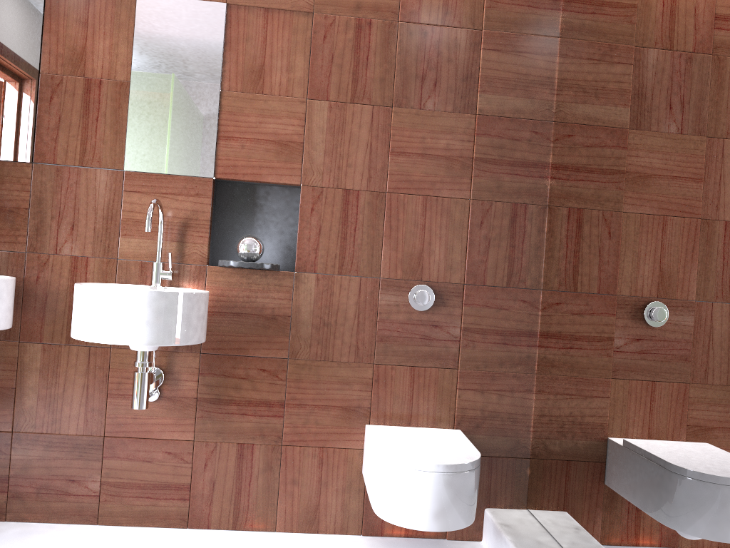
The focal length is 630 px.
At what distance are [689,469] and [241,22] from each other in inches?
78.7

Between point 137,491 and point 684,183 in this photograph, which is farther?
point 137,491

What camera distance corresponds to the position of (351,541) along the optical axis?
7.49 ft

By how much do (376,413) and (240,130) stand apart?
1148 millimetres

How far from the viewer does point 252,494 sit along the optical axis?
7.55ft

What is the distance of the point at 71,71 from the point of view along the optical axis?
2.25m

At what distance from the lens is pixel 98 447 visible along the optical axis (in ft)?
7.41

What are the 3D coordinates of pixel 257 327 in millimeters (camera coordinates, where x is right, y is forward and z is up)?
(-391, 2305, -196)

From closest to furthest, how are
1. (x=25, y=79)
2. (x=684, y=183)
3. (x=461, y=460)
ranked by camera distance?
(x=684, y=183) < (x=461, y=460) < (x=25, y=79)

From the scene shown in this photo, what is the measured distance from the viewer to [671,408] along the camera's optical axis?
149 cm

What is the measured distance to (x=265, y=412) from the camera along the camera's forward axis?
2306mm

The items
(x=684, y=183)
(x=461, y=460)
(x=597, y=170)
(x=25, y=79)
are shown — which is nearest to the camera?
(x=684, y=183)

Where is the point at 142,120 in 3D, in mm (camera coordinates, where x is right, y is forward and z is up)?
(-796, 2266, 548)

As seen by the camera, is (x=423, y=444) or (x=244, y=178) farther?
(x=244, y=178)

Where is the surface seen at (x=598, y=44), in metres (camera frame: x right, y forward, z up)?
(0.75, 2.04, 0.74)

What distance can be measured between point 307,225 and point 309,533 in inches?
44.4

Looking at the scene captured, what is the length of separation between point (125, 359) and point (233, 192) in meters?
0.73

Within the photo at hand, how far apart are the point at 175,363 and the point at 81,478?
0.52 m

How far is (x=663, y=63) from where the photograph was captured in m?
1.63

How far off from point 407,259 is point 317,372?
53 cm

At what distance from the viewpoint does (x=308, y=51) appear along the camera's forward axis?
232 centimetres

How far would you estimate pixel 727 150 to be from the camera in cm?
135
